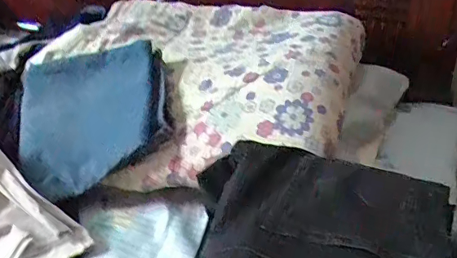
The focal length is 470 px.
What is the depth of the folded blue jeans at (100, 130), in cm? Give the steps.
Edge pixels: (81, 55), (81, 194)
True span ≈ 21.4 cm
Apparent span = 194 - 55 = 139 px
Depth = focal length * true span / apparent span = 470 * 21.4 / 139 = 72.4 cm
